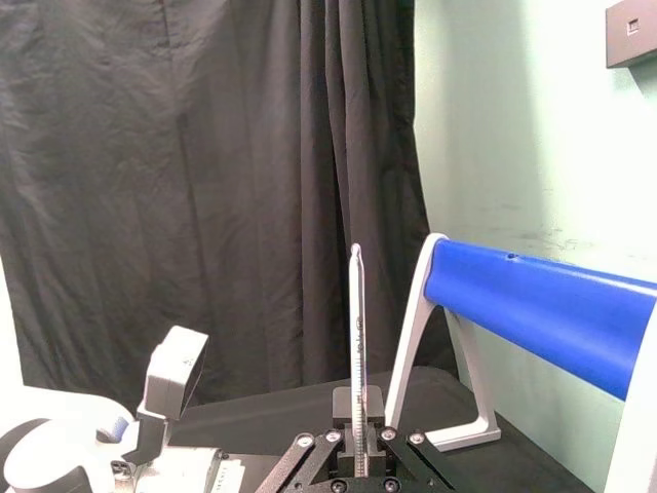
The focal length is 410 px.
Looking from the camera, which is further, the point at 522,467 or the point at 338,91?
the point at 338,91

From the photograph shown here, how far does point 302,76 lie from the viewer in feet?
3.295

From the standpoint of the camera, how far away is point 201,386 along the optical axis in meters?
1.254

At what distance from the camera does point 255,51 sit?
110.1cm

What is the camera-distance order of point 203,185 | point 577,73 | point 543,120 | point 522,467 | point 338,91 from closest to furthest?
point 522,467 → point 577,73 → point 543,120 → point 338,91 → point 203,185

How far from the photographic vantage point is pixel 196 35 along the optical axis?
111.8 centimetres

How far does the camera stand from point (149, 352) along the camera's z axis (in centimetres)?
127.4

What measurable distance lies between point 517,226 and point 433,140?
0.446 metres

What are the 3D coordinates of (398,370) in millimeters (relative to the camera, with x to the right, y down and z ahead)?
(79, 140, 481)

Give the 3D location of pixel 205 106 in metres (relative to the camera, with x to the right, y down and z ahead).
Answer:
(-0.359, -0.416, 1.140)

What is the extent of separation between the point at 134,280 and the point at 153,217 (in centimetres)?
21.2

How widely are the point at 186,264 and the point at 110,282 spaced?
27.0 cm

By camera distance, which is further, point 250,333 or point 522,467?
point 250,333

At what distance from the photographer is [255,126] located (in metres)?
1.126

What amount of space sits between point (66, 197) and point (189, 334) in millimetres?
1255

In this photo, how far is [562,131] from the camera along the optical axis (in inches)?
29.19

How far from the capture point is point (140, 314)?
4.141 feet

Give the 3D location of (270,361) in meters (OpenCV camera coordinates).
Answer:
(-0.177, 0.308, 1.151)

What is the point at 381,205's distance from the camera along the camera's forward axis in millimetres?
896

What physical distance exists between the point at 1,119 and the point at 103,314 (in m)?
0.679

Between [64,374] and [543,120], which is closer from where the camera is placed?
[543,120]

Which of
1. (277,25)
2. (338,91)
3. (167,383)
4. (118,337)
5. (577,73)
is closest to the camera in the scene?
(167,383)

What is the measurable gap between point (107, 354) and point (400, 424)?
3.633 feet
